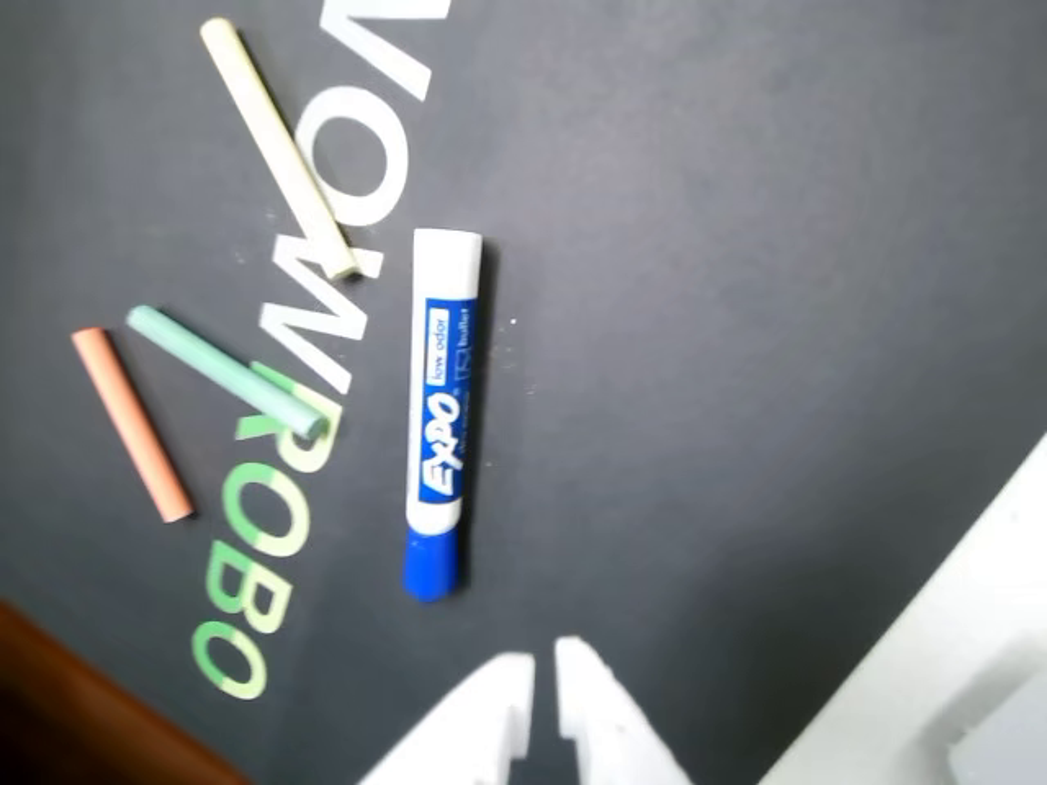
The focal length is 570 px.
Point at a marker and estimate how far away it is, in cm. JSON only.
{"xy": [445, 254], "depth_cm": 15.3}
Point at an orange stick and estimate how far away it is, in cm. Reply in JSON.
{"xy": [115, 388], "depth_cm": 21.7}
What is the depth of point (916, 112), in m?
0.128
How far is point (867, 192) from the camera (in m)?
0.135
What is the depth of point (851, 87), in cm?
13.0
